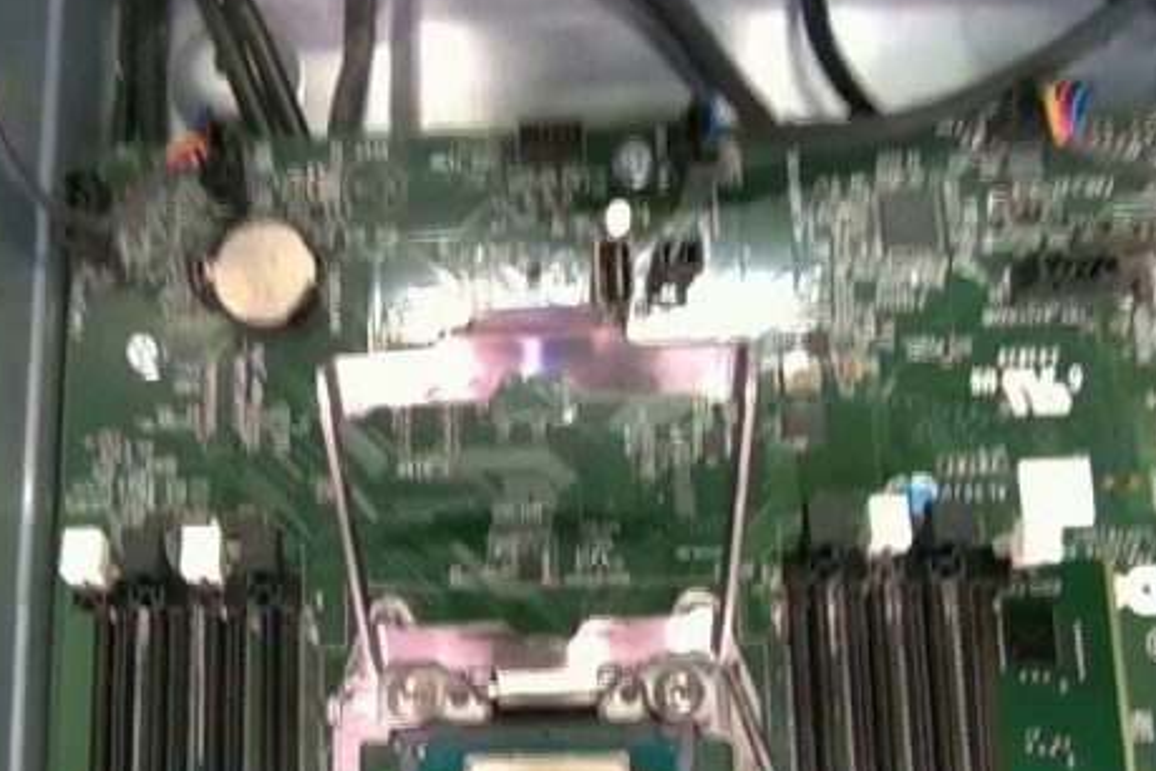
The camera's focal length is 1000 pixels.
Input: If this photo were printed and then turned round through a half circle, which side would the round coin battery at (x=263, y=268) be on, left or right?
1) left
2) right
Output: 2
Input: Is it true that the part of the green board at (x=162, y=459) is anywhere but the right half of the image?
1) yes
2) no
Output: 1
